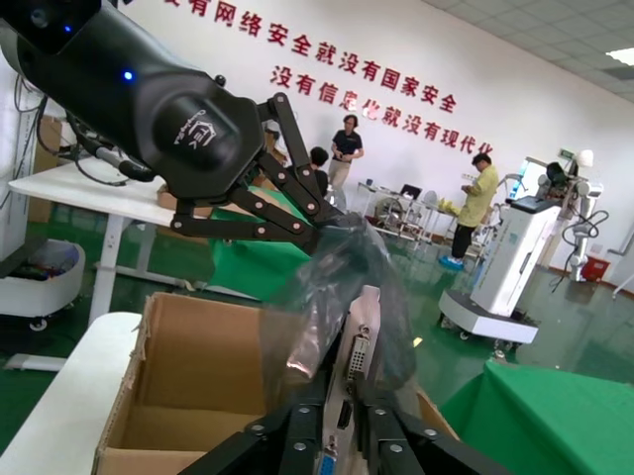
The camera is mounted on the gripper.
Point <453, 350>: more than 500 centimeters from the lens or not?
nope

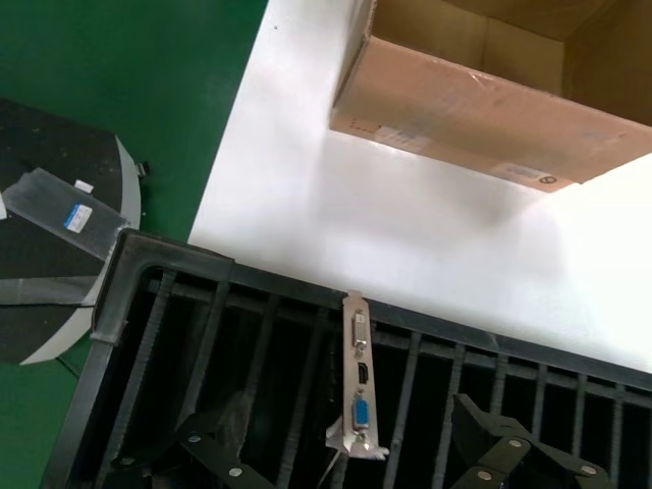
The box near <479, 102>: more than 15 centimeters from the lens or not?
yep

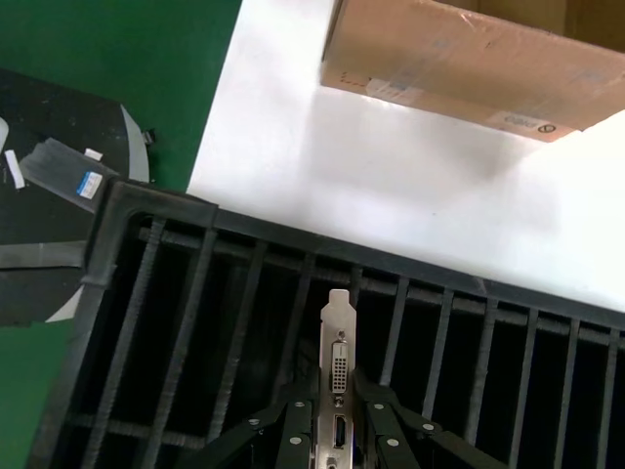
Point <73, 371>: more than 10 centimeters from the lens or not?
yep

